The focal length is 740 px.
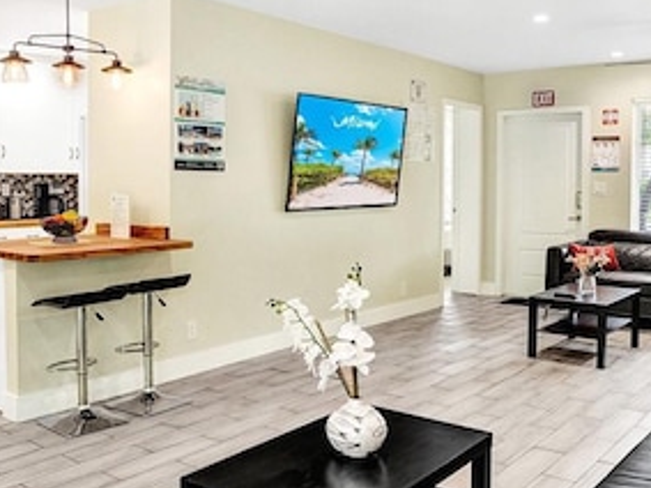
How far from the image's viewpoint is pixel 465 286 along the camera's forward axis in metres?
8.57

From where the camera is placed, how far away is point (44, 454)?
3.61 meters

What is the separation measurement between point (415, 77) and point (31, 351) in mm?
4436

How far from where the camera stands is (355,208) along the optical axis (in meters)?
6.33

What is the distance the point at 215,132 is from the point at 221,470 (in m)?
3.07

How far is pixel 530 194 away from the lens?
326 inches

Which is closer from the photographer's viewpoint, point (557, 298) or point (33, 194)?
point (557, 298)

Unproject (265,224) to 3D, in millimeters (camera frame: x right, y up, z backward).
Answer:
(-445, 154, -5453)

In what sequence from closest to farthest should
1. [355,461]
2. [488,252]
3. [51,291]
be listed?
[355,461] → [51,291] → [488,252]

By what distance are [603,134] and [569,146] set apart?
0.39 m

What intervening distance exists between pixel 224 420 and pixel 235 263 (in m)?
1.40

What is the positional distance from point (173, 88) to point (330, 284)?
2222 mm

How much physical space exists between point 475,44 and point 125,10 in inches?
125

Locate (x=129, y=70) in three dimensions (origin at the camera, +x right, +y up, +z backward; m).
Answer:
(-1.27, 1.13, -4.70)

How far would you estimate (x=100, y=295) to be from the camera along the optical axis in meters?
4.02

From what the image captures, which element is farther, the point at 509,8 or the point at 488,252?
the point at 488,252

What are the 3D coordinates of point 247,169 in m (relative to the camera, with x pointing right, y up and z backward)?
(-0.56, 0.54, -5.27)

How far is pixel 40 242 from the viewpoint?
4.43 m

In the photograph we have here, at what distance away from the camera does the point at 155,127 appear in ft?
15.6

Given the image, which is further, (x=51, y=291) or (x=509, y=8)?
(x=509, y=8)

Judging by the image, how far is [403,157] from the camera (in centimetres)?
693

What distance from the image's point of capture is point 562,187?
26.4 feet

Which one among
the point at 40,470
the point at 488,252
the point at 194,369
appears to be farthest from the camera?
the point at 488,252
